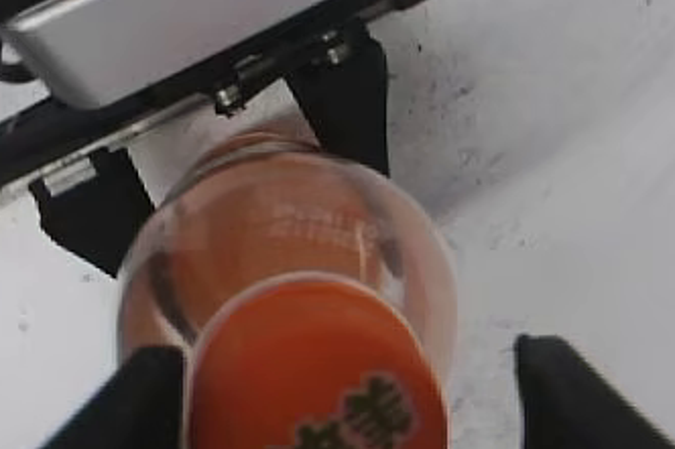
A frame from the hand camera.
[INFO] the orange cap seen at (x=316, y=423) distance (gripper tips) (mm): 12
